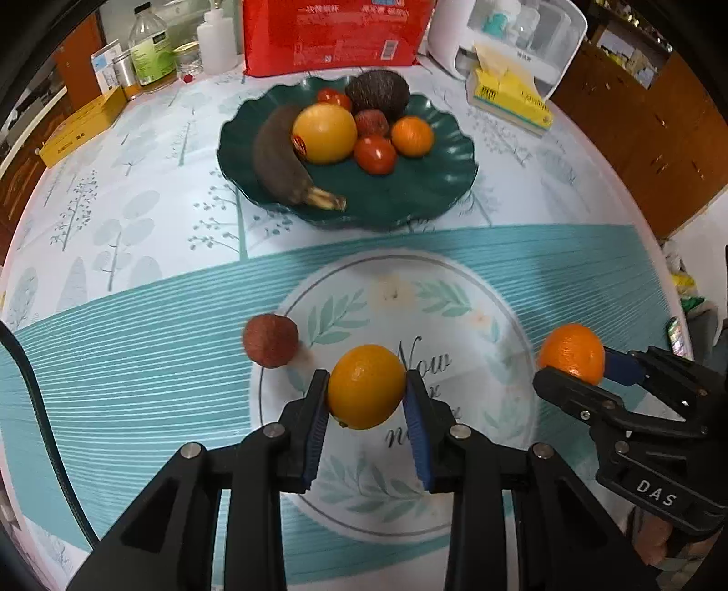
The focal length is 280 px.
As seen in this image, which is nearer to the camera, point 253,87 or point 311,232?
point 311,232

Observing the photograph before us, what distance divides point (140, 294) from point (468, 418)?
0.252 metres

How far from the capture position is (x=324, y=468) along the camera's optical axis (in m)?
0.145

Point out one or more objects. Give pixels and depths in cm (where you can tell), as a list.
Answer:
- dark green wavy plate [409, 209]: 19.3 cm
- white appliance [523, 27]
- small yellow-orange fruit [364, 379]: 10.2 cm
- brown-red lychee [270, 341]: 14.0 cm
- yellow carton [82, 124]
- yellow tissue box [509, 95]: 27.4 cm

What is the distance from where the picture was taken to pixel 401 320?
0.183m

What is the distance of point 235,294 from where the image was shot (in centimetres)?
17.4

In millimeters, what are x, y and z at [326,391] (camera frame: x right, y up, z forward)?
(-14, -33, 106)

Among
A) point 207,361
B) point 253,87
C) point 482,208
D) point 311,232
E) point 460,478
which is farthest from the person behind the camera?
point 253,87

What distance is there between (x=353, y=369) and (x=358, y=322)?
0.251 feet

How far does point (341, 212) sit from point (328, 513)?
0.193 m

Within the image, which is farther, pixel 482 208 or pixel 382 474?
pixel 482 208

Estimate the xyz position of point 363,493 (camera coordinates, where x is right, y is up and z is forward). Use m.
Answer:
(0.001, -0.111, 0.142)

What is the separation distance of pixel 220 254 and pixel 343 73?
343mm

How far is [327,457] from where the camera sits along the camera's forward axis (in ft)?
0.484

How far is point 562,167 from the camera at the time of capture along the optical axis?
298 millimetres

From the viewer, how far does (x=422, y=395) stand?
0.097 metres

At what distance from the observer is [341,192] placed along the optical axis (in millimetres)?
205

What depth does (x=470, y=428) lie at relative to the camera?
78 millimetres
